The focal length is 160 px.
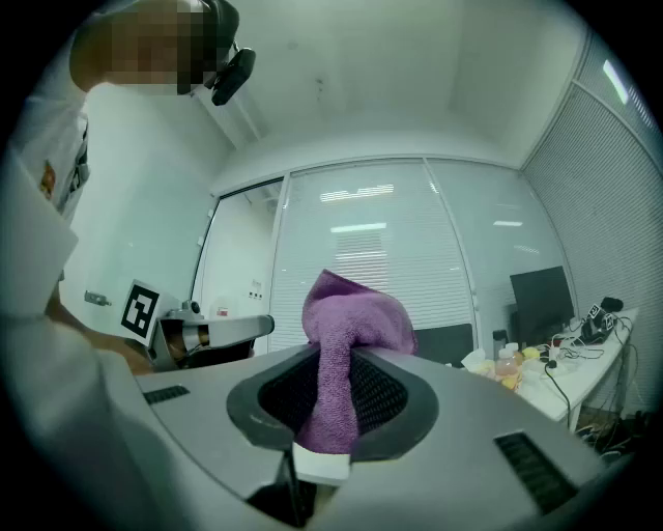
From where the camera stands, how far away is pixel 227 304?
157.7 centimetres

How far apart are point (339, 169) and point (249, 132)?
5.940 ft

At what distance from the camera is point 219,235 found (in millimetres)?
1554

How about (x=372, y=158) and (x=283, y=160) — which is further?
(x=283, y=160)

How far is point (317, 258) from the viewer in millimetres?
1009

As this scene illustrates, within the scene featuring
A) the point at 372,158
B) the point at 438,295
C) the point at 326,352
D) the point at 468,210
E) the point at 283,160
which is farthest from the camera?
the point at 283,160

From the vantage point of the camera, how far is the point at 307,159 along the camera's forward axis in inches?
54.34

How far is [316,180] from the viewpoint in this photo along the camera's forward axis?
129.7 centimetres

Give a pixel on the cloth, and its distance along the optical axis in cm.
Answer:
(346, 342), 9.7 cm

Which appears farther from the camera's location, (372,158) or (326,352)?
(372,158)

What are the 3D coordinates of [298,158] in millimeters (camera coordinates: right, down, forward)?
(-350, -1107, 1414)

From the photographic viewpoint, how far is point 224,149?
166.7cm

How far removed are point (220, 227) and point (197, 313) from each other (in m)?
1.841

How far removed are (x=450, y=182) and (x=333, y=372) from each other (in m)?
1.578

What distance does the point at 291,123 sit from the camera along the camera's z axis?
1.820m

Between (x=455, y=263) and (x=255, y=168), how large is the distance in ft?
6.809

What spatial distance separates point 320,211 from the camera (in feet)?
3.783

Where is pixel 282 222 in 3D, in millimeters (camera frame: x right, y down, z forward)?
(-398, -339, 1179)
